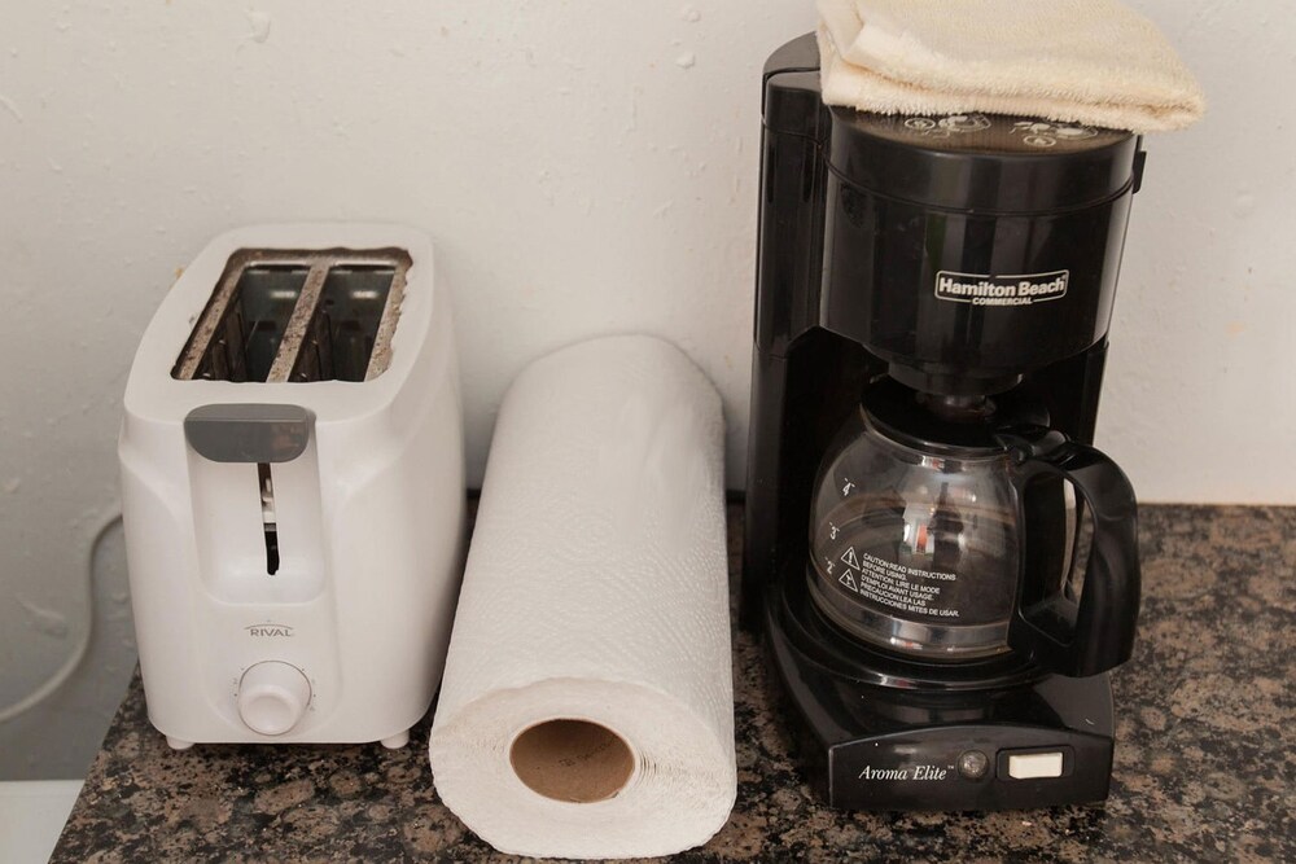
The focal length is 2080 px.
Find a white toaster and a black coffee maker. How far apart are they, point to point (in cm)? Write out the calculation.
White toaster: pixel (293, 488), depth ≈ 85.3 cm
Black coffee maker: pixel (940, 451), depth ≈ 85.2 cm
Gap in the image plane ≈ 26.5 cm
Depth gap = 85.3 - 85.2 = 0.1 cm
Distance = √(gap in the image plane² + depth gap²) = √(26.5² + 0.1²) = 26.5 cm
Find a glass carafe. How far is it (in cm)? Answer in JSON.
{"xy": [968, 535], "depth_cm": 87.3}
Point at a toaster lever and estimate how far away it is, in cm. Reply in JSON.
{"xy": [249, 432], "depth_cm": 83.0}
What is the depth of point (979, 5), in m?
0.831
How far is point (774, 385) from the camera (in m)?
0.884
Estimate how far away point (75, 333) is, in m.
1.045
